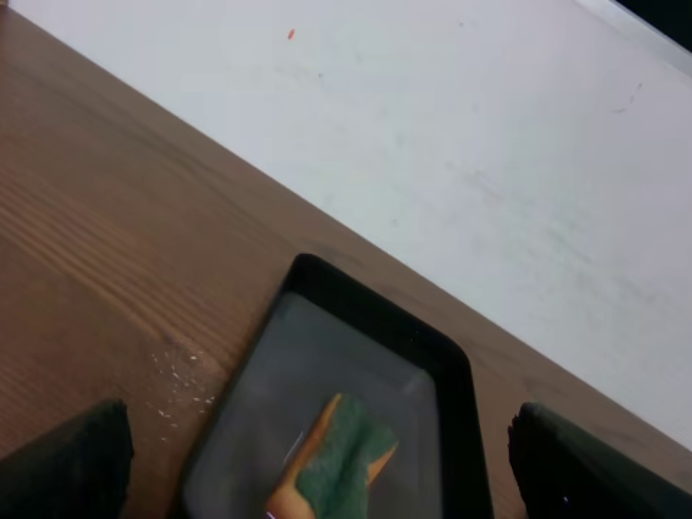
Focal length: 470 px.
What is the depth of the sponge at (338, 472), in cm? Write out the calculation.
Real size ~ 4.5 cm
Endpoints: (299, 449), (366, 489)
Apparent size = sqrt((366 - 299)**2 + (489 - 449)**2) = 78 px
Depth = focal length * real size / apparent size = 470 * 4.5 / 78 = 27.1 cm
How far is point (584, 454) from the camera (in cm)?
7.1
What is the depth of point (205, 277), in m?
0.39
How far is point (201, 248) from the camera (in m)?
0.42
